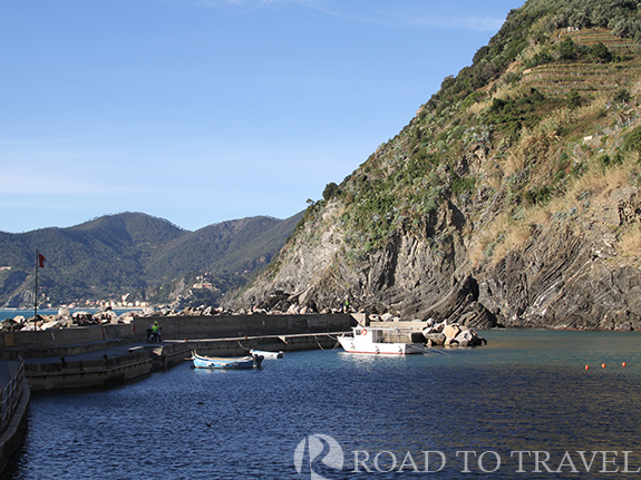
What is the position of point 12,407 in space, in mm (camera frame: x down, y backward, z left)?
(5085, -18080, 9353)

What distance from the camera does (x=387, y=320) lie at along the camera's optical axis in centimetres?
6881

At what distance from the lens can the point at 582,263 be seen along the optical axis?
67525 millimetres

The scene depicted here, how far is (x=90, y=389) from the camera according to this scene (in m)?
28.7

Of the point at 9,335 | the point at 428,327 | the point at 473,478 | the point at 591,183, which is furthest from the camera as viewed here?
the point at 591,183

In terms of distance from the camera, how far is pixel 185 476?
16.5 metres

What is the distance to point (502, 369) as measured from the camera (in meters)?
36.4

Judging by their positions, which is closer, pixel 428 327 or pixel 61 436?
pixel 61 436

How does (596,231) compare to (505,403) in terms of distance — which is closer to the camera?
(505,403)

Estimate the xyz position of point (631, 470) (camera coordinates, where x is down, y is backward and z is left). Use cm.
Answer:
(637, -1644, -859)

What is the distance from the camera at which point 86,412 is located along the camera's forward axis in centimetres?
2391

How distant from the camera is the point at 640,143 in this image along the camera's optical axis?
6861 centimetres

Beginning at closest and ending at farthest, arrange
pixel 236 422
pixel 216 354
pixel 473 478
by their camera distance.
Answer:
pixel 473 478 < pixel 236 422 < pixel 216 354

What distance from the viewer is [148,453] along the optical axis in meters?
18.6

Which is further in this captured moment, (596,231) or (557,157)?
(557,157)

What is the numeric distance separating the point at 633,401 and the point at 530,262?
4879cm

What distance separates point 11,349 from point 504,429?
24.3 meters

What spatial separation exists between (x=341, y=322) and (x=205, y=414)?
41.8 m

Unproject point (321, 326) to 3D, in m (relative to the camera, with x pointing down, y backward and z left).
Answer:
(9.28, -63.49, -0.12)

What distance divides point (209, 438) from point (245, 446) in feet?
5.77

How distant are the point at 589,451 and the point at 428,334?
37701 millimetres

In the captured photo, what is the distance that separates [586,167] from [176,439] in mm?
67062

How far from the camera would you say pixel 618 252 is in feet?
212
